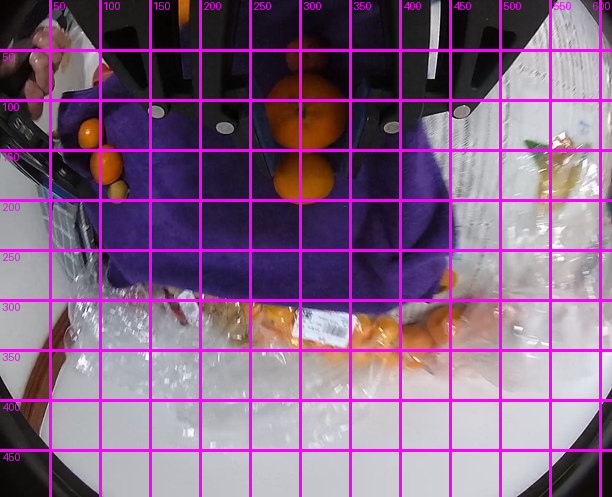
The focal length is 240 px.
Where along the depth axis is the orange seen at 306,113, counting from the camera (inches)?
~3.8 in
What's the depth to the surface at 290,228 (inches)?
~7.1 in
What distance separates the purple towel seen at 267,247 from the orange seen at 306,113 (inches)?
~4.9 in
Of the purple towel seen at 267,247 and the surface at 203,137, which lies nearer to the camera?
the surface at 203,137
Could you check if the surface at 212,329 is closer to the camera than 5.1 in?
no
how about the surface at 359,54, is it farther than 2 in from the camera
yes
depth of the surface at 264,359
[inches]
~9.4 in
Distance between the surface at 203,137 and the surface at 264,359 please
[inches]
~9.2 in
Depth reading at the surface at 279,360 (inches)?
~9.1 in
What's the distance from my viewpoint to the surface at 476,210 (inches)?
~5.5 in
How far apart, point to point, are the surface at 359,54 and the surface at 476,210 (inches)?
~5.2 in
